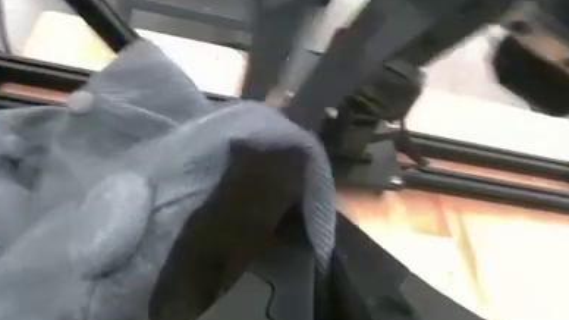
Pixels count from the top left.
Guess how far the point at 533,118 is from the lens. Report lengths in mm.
The camera is 704 millimetres from the point at 533,118.

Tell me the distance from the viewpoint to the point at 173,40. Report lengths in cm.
Approximately 59.4 centimetres.

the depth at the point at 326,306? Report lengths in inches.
Roughly 3.3 inches from the viewpoint.

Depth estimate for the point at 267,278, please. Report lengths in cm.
7.3 centimetres, roughly.

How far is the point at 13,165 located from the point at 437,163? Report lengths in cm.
~45.0 centimetres

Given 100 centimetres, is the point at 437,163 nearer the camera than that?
yep

